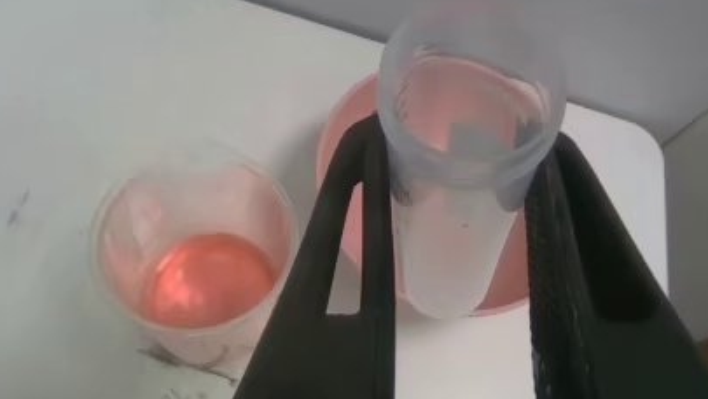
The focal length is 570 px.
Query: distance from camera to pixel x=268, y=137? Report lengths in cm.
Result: Approx. 37.5 centimetres
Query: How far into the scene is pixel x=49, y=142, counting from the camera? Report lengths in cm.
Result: Approx. 35.3 centimetres
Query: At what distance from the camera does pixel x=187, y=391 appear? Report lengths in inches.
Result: Approx. 12.2 inches
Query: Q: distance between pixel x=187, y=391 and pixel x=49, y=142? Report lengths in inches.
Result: Approx. 6.6 inches
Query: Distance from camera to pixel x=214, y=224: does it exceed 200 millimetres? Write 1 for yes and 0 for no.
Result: 1
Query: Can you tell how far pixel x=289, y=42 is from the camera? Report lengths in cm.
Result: Approx. 40.8 centimetres
